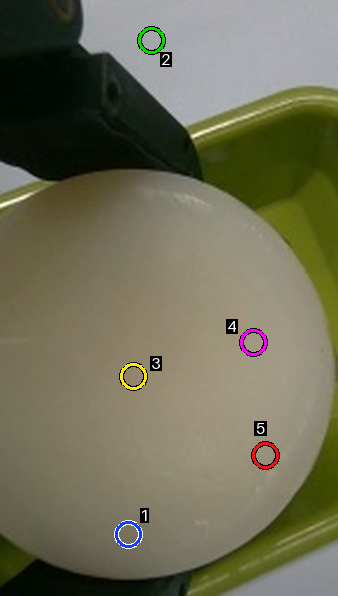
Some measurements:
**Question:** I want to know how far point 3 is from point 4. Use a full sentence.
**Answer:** Point 3 and point 4 sit about 0.7 inches from each other.

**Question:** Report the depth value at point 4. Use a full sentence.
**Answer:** Looking through the camera, point 4 is about 2.9 inches away.

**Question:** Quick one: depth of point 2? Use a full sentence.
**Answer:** In this image, the depth of point 2 is roughly 6.0 inches.

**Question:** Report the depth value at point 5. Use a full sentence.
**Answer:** The camera is separated from point 5 by 2.9 inches.

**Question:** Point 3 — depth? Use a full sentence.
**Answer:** Point 3 sits 2.9 inches from the camera.

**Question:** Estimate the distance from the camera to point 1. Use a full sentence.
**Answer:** From the look of it, point 1 is 3.0 inches from the camera.

